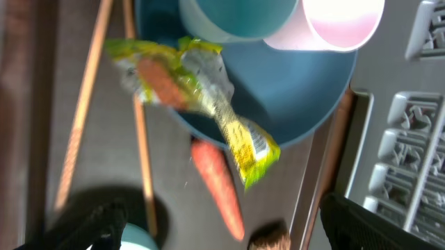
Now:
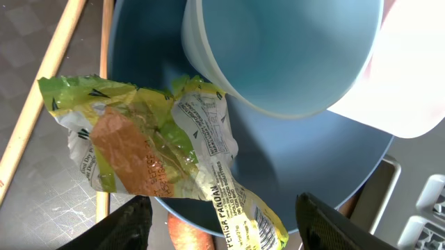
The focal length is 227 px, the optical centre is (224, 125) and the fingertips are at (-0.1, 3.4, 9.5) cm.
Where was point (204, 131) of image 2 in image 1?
[204, 71]
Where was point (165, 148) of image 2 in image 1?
[179, 81]
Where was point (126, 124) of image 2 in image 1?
[154, 65]
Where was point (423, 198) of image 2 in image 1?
[392, 114]
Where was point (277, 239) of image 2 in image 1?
[268, 147]
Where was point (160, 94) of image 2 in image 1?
[172, 49]
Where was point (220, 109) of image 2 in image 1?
[216, 61]
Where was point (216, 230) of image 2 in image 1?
[222, 141]
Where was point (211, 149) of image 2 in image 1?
[210, 80]
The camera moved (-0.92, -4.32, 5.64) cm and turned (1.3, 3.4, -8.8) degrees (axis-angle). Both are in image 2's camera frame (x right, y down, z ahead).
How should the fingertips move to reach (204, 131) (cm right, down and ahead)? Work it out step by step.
Match in image 1: (204, 71)
Lens distortion: small
Without the rotation = (204, 71) rotated by (-1.3, -3.4, 8.8) degrees = (199, 73)
Disparity in y = 73 - 131 = -58 px
Pixels from centre = 73 - 125 = -52 px
Depth = (focal length · move down - pixels from centre · move ahead) / disparity = (227 · (-4.32) - (-52) · 5.64) / (-58) = (-980.64 - (-293.28)) / (-58) = -687.36 / (-58) = 11.9 cm
Right of the camera = (x - centre x) · depth / focal length = (204 - 224) · 11.9 / 227 = -1.0 cm
Down from the camera = (y - centre y) · depth / focal length = (131 - 125) · 11.9 / 227 = 0.3 cm
Offset = (right, down, depth) - fingertips = (-1.0, 0.3, 11.9) - (-0.1, 3.4, 9.5) = (-0.9, -3.1, 2.4) cm
Would closing now pinch that exact spot? no
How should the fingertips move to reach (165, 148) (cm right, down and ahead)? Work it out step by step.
Match in image 1: (179, 81)
Lens distortion: small
Without the rotation = (179, 81) rotated by (-1.3, -3.4, 8.8) degrees = (172, 78)
Disparity in y = 78 - 148 = -70 px
Pixels from centre = 78 - 125 = -47 px
Depth = (focal length · move down - pixels from centre · move ahead) / disparity = (227 · (-4.32) - (-47) · 5.64) / (-70) = (-980.64 - (-265.08)) / (-70) = -715.56 / (-70) = 10.2 cm
Right of the camera = (x - centre x) · depth / focal length = (165 - 224) · 10.2 / 227 = -2.7 cm
Down from the camera = (y - centre y) · depth / focal length = (148 - 125) · 10.2 / 227 = 1.0 cm
Offset = (right, down, depth) - fingertips = (-2.7, 1.0, 10.2) - (-0.1, 3.4, 9.5) = (-2.6, -2.4, 0.7) cm
Would closing now pinch that exact spot? no
